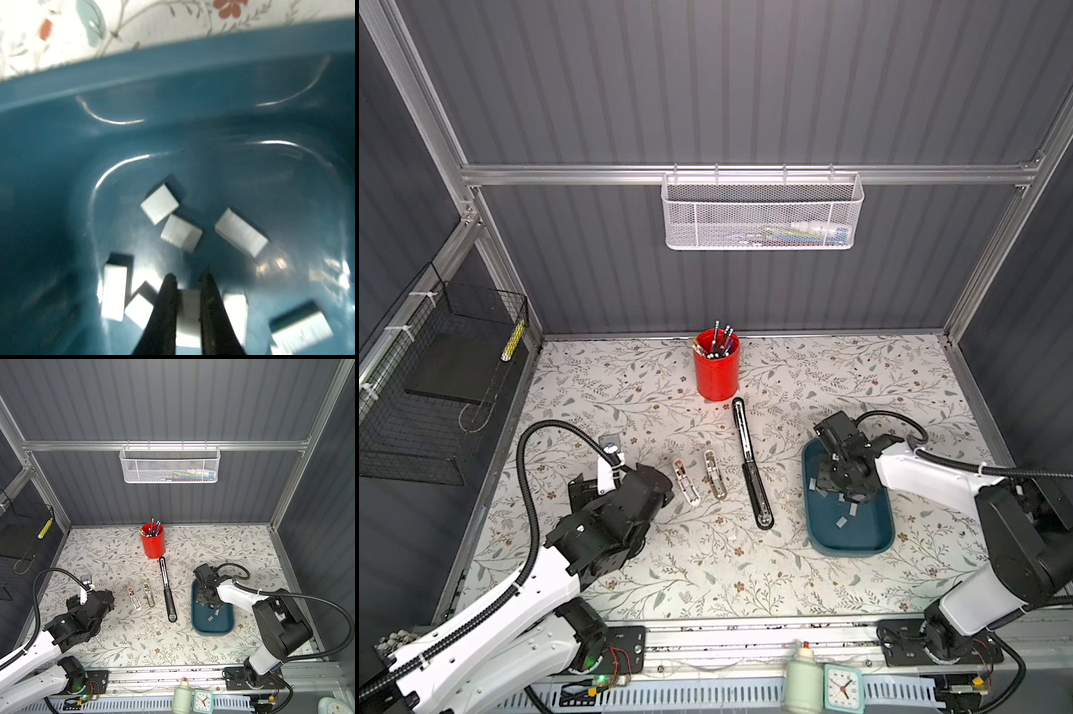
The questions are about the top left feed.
**Question:** Looking at the picture, what's the actual width of the staples near [160, 204]? Answer in a sentence.
**Answer:** To grasp the staples near [160, 204], the gripper must open about 17 mm.

